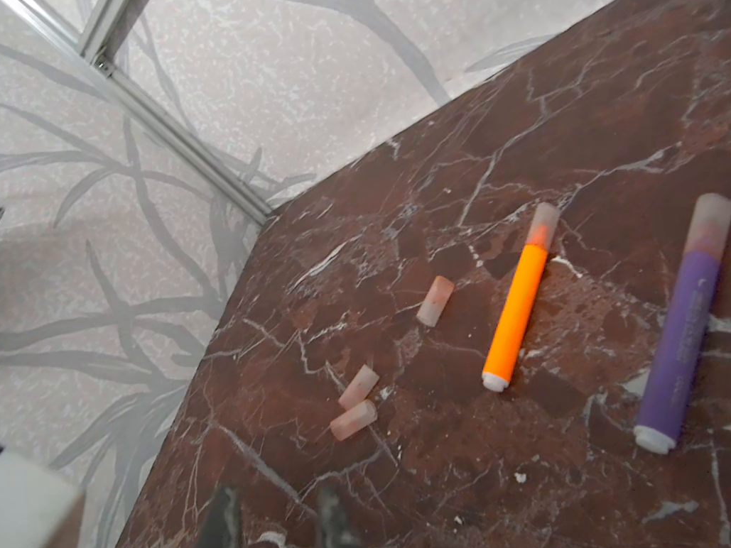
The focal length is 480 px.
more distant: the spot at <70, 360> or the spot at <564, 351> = spot at <70, 360>
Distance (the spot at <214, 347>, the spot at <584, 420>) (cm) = 51
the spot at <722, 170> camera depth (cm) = 32
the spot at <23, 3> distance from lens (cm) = 62
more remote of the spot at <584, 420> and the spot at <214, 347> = spot at <214, 347>
